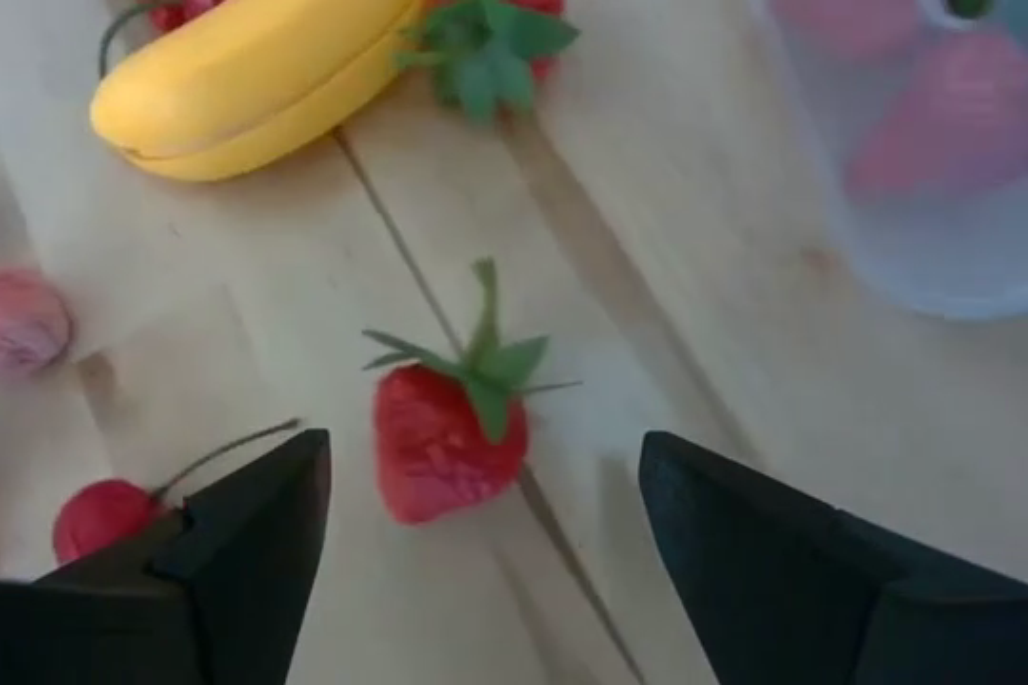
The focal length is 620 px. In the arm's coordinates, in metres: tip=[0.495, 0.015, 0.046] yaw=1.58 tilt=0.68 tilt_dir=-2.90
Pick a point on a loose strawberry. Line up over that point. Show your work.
Loose strawberry: pixel (450, 430)
Where the gripper would land: (490, 459)
Gap right in the picture ≈ -0.007 m
Gap up in the picture ≈ 0.005 m
Picture right, in the arm's axes = (cos(yaw), sin(yaw)) = (cos(1.58), sin(1.58)) = (-0.009, 1.000)
Picture up, in the arm's axes = (-sin(yaw), cos(yaw)) = (-1.000, -0.009)
Move = gap right * picture right + gap up * picture up = -0.007 * (-0.009, 1.000) + 0.005 * (-1.000, -0.009) = (-0.005, -0.007) m
Target = tip + move = (0.495, 0.015) + (-0.005, -0.007) = (0.490, 0.008) m
Length of the move = sqrt((-0.005)^2 + (-0.007)^2) = 0.009 m
Lined up before the move (within 0.02 m)? 0.009 < 0.02, so yes
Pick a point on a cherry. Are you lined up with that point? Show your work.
Cherry: pixel (107, 516)
Where the gripper would land: (490, 459)
Gap right in the picture ≈ -0.078 m
Gap up in the picture ≈ -0.009 m
Picture right, in the arm's axes = (cos(yaw), sin(yaw)) = (cos(1.58), sin(1.58)) = (-0.009, 1.000)
Picture up, in the arm's axes = (-sin(yaw), cos(yaw)) = (-1.000, -0.009)
Move = gap right * picture right + gap up * picture up = -0.078 * (-0.009, 1.000) + (-0.009) * (-1.000, -0.009) = (0.010, -0.078) m
Target = tip + move = (0.495, 0.015) + (0.010, -0.078) = (0.505, -0.063) m
Length of the move = sqrt(0.010^2 + (-0.078)^2) = 0.079 m
Lined up (within 0.02 m)? 0.079 >= 0.02, so no
